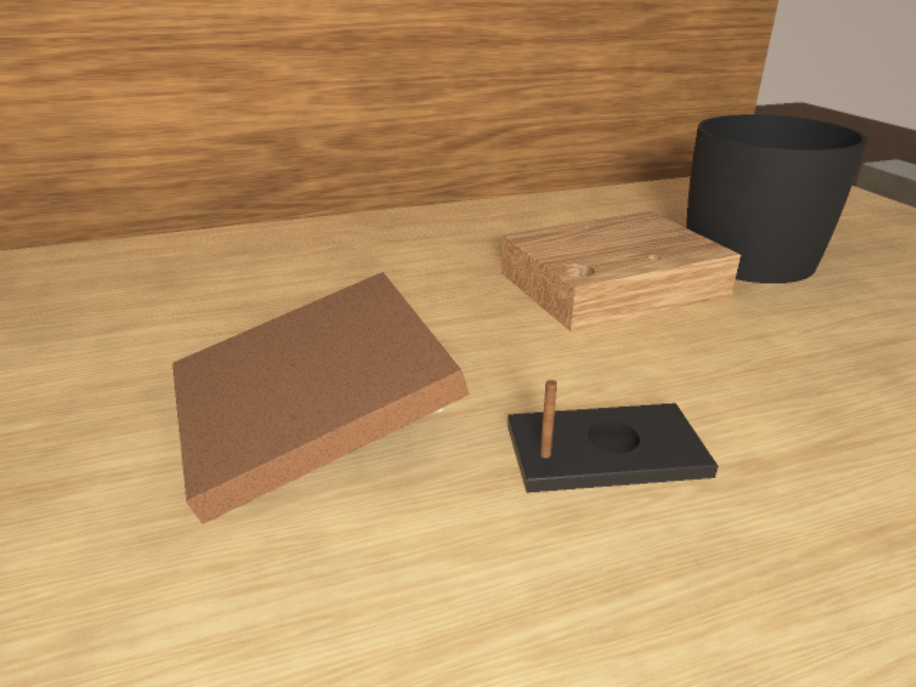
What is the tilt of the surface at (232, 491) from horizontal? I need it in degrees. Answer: ~90 deg
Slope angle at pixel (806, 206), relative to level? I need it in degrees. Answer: ~87 deg
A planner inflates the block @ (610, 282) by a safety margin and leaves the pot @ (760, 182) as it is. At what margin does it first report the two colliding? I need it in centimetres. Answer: ~1.0 cm
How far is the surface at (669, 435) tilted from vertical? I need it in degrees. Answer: ~90 deg
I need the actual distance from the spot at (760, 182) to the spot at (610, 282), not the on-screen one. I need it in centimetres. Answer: ~14.2 cm
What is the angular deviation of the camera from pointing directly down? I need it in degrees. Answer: ~60 deg
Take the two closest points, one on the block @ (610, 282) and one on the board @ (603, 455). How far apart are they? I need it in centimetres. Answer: ~9.8 cm
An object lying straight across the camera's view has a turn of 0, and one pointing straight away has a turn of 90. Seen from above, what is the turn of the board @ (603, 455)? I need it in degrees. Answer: ~6 deg
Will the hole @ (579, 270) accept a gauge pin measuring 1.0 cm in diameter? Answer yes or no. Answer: yes
